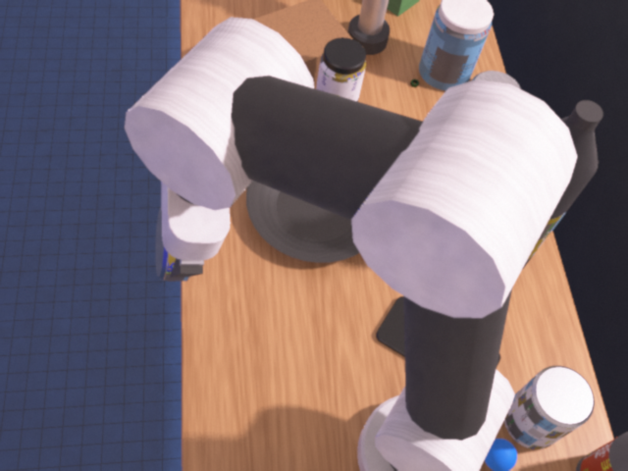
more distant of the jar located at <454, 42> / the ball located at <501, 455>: jar
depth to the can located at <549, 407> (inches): 32.5
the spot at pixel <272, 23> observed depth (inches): 43.6
